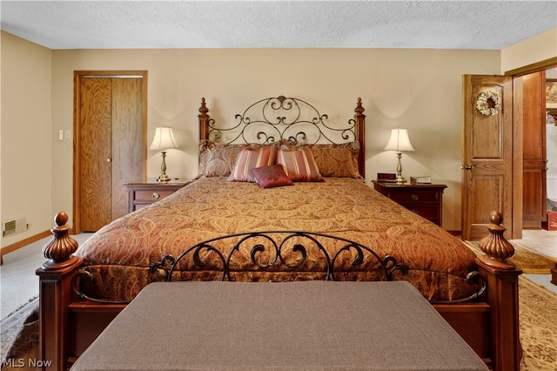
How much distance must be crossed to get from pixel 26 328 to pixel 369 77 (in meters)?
3.76

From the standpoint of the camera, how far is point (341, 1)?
271 cm

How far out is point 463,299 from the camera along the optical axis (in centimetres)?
117

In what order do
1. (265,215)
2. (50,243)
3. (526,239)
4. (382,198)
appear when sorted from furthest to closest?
(526,239) → (382,198) → (265,215) → (50,243)

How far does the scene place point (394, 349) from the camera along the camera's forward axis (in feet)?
2.45

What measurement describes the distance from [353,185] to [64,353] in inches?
83.5

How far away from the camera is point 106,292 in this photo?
1.21m

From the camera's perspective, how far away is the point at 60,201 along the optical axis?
12.9ft

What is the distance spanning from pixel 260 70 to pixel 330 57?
2.75 ft

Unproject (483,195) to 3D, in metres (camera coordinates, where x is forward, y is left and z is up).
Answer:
(3.75, -2.40, -0.12)

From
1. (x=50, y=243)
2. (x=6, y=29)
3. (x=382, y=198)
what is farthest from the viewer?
(x=6, y=29)

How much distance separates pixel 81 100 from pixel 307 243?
388 centimetres

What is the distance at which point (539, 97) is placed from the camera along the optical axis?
4410 mm

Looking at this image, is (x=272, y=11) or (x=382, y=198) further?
(x=272, y=11)

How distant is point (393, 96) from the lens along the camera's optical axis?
381 cm

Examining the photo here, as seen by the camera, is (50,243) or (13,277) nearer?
(50,243)

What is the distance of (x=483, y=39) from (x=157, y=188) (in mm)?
3843

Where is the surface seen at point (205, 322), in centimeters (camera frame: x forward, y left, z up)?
(86, 19, -37)

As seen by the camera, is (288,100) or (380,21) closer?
(380,21)

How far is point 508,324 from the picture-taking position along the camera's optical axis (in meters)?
1.09

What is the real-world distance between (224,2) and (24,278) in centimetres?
285

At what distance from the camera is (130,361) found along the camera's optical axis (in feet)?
2.33

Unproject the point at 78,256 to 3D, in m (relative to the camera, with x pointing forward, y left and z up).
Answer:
(1.23, 0.77, -0.27)
